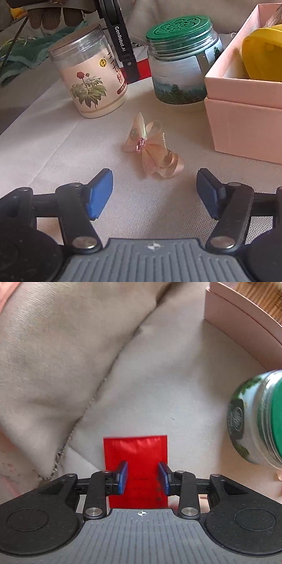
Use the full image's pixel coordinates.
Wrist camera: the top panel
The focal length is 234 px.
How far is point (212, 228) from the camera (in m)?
0.133
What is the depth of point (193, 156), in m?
0.187
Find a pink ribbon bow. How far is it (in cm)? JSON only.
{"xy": [152, 150], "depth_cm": 18.7}
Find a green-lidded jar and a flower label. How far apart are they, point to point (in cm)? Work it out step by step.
Green-lidded jar: pixel (182, 62), depth: about 19.9 cm
Flower label: pixel (90, 75), depth: about 25.5 cm
Difference across the image: about 9.7 cm
Depth difference = 25.5 - 19.9 = 5.6 cm
Distance = sqrt(difference across the image^2 + depth difference^2) = sqrt(9.7^2 + 5.6^2) = 11.2 cm
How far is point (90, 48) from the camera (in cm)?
24.7
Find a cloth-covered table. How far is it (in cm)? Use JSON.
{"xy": [51, 145], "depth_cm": 27.4}
